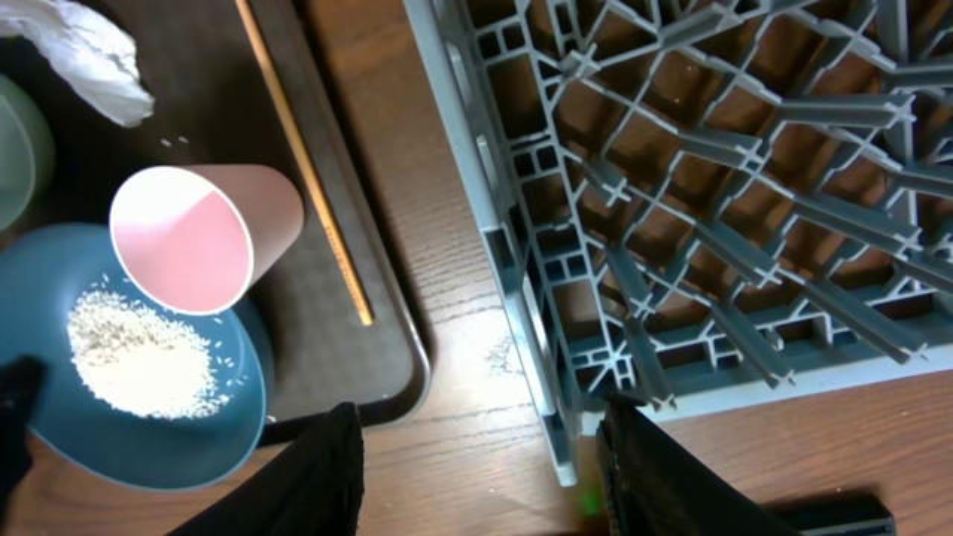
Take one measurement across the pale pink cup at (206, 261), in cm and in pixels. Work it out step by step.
Physical span ≈ 7.6 cm
Endpoints: (206, 166), (206, 313)
Apparent span = 313 - 166 = 147 px
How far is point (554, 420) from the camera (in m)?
0.239
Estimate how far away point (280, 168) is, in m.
0.308
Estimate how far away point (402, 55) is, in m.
0.279
